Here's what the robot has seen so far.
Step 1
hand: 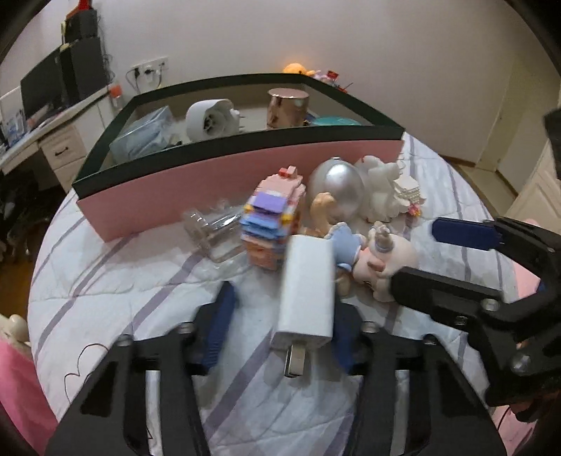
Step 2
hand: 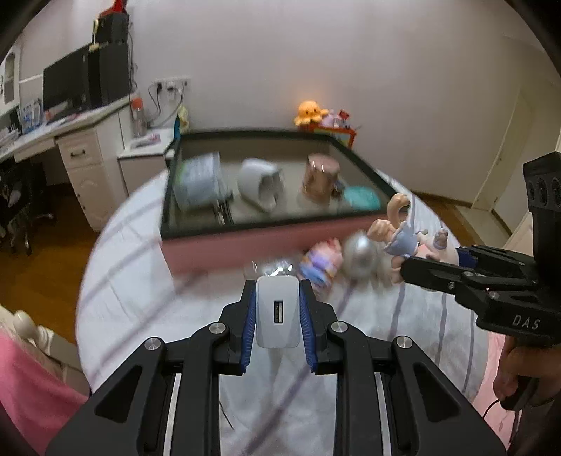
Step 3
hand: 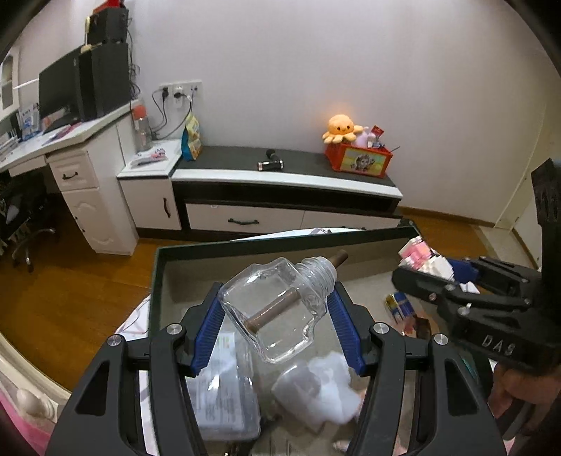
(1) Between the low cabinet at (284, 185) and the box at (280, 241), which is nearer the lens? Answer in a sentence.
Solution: Comparing the box at (280, 241) and the low cabinet at (284, 185), the smaller distance from the camera belongs to the box.
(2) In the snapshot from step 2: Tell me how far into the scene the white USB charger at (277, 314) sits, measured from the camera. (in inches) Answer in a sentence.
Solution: The z-distance from the camera to the white USB charger at (277, 314) is 4.3 inches.
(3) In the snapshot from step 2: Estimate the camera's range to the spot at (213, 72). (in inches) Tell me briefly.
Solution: The depth of the spot at (213, 72) is 40.0 inches.
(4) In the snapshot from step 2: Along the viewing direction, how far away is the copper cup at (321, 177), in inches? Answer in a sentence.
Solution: The depth at the copper cup at (321, 177) is 11.2 inches.
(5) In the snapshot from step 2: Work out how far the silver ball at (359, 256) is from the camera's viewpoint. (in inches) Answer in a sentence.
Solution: The silver ball at (359, 256) lies at roughly 7.8 inches from the camera.
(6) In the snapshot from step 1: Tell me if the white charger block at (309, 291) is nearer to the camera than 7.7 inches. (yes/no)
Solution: yes
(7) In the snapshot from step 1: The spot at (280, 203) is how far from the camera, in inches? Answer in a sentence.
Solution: As far as I can tell, the spot at (280, 203) is 4.1 inches from the camera.
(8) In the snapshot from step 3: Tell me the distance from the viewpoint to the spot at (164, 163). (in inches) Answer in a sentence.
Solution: As far as I can tell, the spot at (164, 163) is 35.5 inches from the camera.
